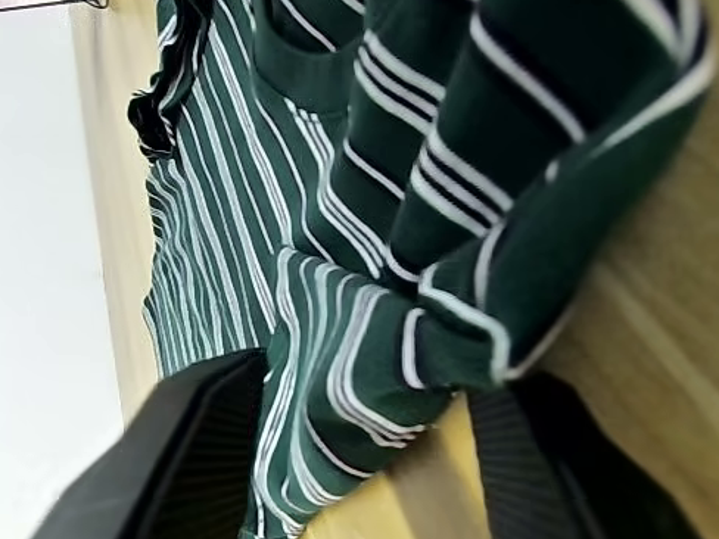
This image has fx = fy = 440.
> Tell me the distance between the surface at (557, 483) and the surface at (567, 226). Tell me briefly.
Roughly 1.5 inches in a straight line.
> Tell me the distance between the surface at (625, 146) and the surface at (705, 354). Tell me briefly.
Roughly 1.3 inches in a straight line.
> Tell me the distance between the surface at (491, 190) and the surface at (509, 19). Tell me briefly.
Roughly 1.0 inches in a straight line.
